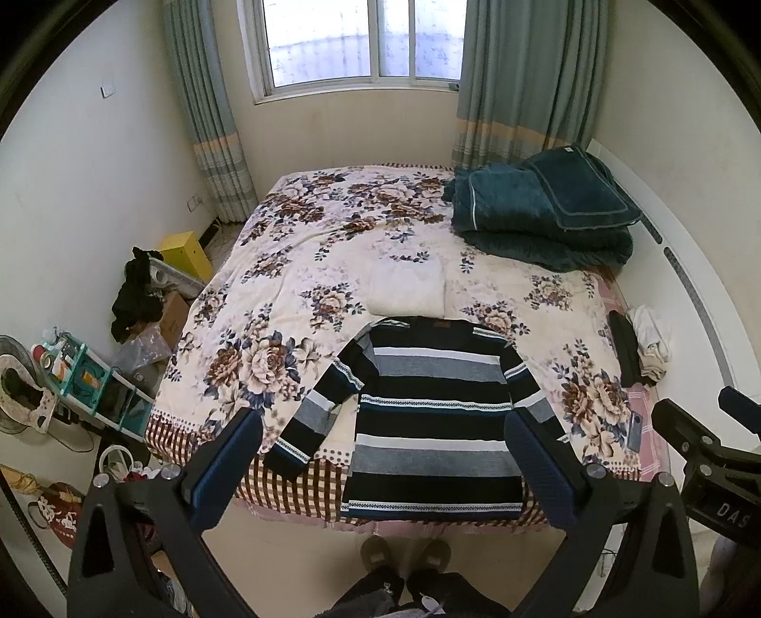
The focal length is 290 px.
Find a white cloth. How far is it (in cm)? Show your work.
Location: (403, 288)
Edge pixels: (369, 285), (444, 288)
Apparent size = sqrt((444 - 369)^2 + (288 - 285)^2) = 75 px
Physical size ≈ 25.5 cm
Depth = focal length * physical size / apparent size = 290 * 25.5 / 75 = 98.6 cm
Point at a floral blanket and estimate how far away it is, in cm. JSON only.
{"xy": [284, 305], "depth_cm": 99.3}
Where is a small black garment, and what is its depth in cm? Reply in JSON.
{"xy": [136, 305], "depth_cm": 116.5}
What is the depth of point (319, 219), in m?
1.283
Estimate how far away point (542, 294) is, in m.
1.011
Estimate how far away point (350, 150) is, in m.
1.719
